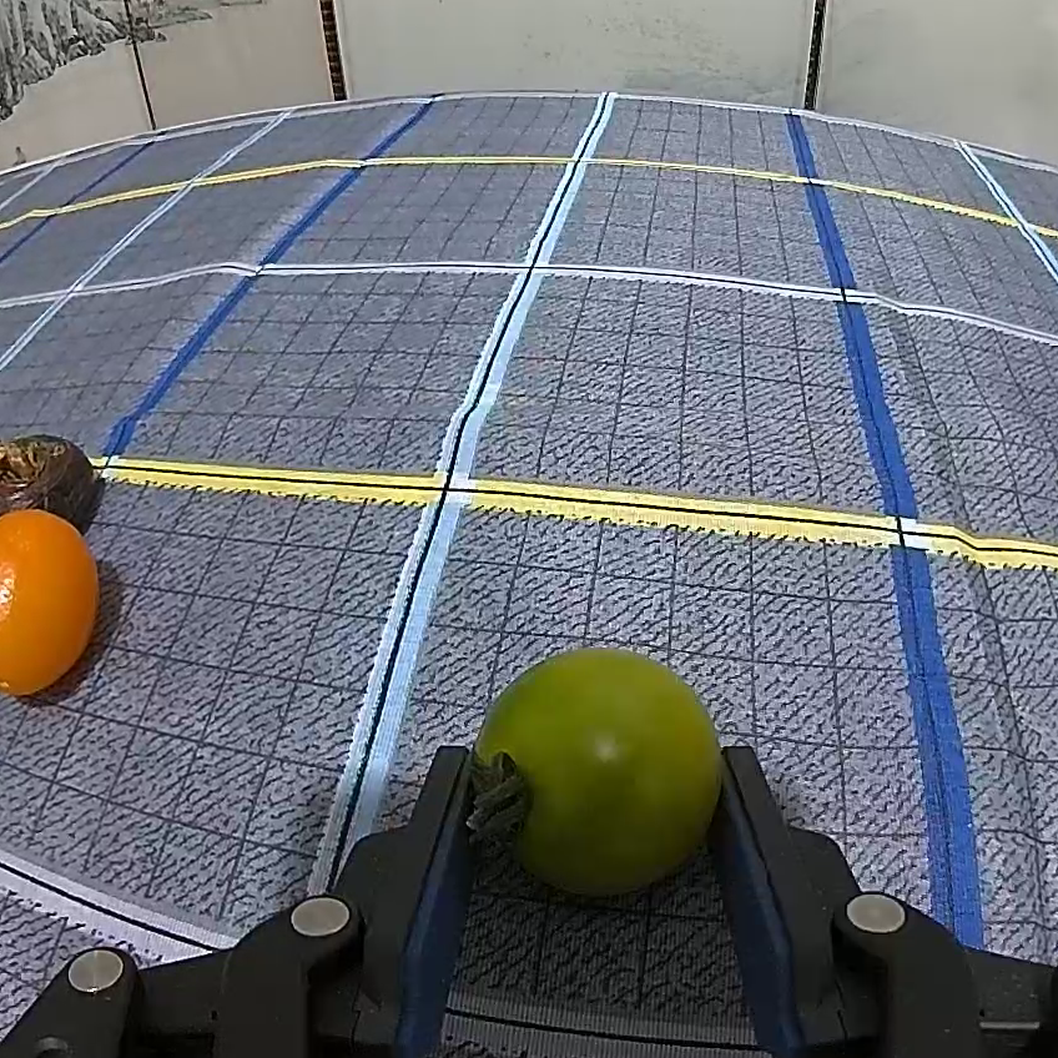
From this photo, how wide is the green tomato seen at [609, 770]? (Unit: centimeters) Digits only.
2.9
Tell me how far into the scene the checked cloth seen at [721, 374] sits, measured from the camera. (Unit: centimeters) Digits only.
20.2
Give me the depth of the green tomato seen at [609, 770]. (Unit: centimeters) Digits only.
9.8
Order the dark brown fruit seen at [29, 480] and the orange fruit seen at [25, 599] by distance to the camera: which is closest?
orange fruit
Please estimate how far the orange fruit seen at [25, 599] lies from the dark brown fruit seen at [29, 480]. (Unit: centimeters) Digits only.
4.7
